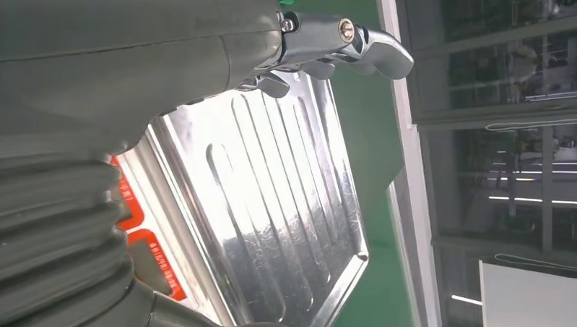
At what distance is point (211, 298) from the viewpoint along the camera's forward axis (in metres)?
0.244

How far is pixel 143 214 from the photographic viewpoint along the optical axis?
210 millimetres

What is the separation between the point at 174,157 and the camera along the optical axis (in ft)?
0.704

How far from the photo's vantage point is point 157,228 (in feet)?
0.708

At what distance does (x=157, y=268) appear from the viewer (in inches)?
8.69

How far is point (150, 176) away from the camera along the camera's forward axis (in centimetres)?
20.8

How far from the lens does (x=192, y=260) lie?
23.2cm

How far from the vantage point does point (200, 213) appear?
0.759 feet
